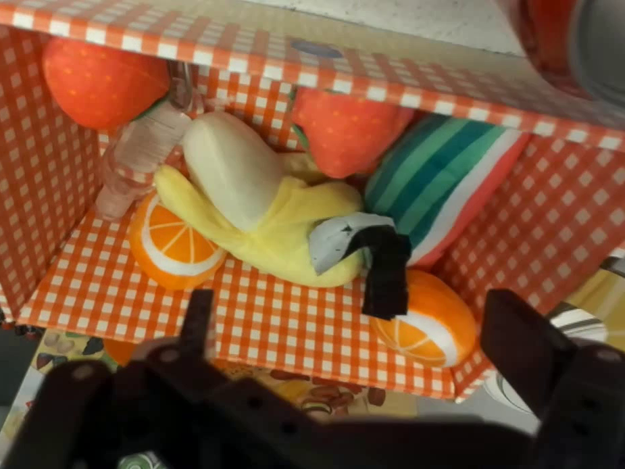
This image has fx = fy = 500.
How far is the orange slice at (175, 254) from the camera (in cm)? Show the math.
Actual span ≈ 5.3 cm
Edges: (133, 219), (207, 280)
Span in pixels = √((207 − 133)² + (280 − 219)²) = 96 px
Depth = focal length × actual span / span in pixels = 500 × 5.3 / 96 = 27.6 cm
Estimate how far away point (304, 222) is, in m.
0.250
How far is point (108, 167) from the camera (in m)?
0.283
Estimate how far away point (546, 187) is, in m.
0.214
